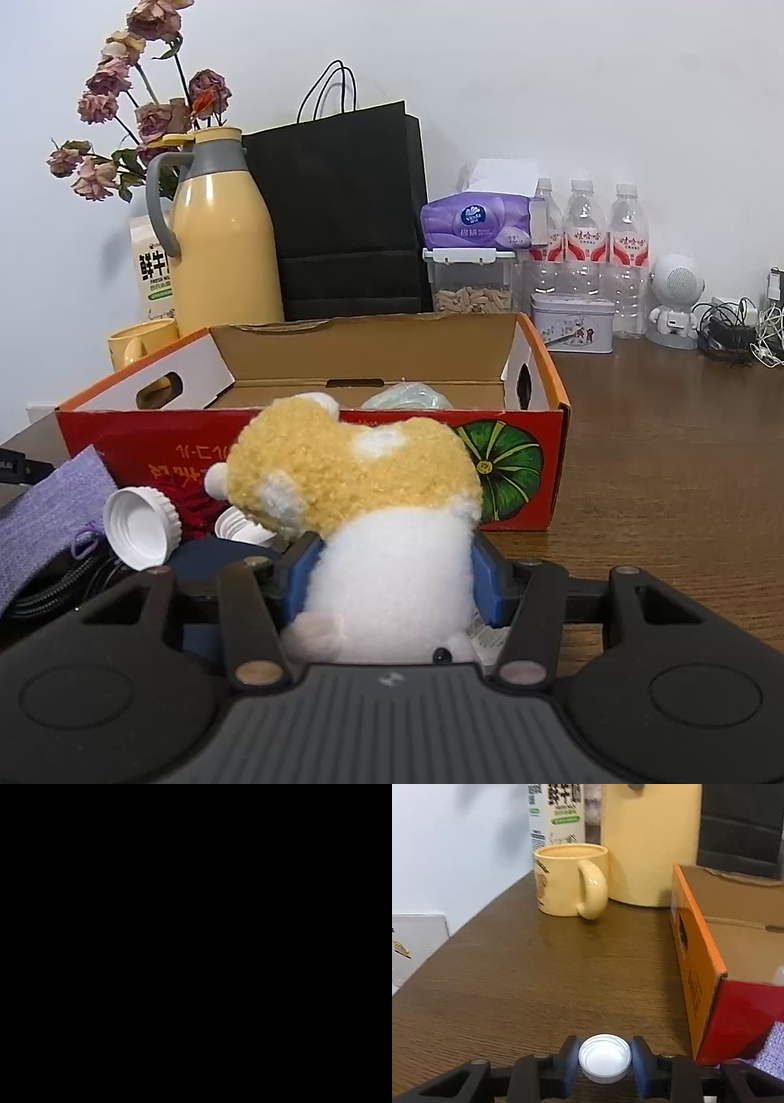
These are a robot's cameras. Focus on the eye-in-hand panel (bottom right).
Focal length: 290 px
Give me the depth of the dark wood-grain worktop at (515, 984). Measure in centimeters. A rough figure will do. Write numbers in words. twenty-five centimetres
Along the viewing direction, how far away is the white panel at (408, 944)? Measure in centimeters. A rough figure will do. Write numbers in words. eighty-eight centimetres
Is the cardboard box at (701, 984) nearer to the camera than the spot at (564, 1088), or the other way round? the spot at (564, 1088)
Estimate the camera's range to the spot at (617, 1058). Measure in centimeters. A rough figure will do. Write numbers in words. twelve centimetres
Of the spot at (710, 845) and the spot at (693, 967), which has the smaller depth? the spot at (693, 967)
i need the depth for the spot at (745, 964)
Measure in centimeters. A rough figure will do. Write numbers in words. twenty-six centimetres
